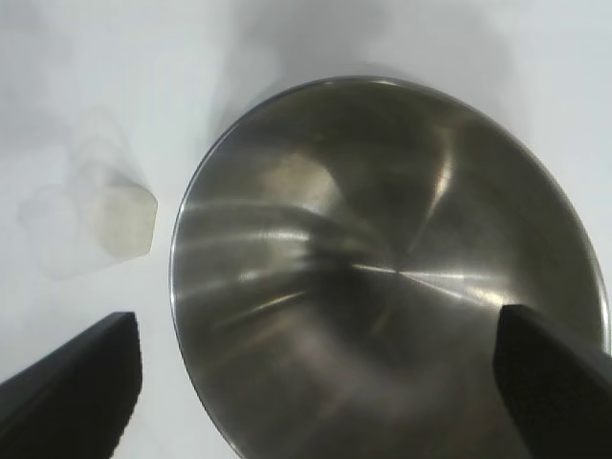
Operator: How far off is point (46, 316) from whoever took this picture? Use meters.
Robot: roughly 0.392 m
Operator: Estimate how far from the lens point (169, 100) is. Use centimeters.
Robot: roughly 34.4 cm
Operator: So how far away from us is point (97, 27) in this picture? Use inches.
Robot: roughly 14.4 in
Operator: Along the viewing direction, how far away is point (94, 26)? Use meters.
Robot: roughly 0.367 m
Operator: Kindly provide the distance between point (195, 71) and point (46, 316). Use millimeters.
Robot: roughly 228 mm
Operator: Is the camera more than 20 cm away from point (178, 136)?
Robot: yep
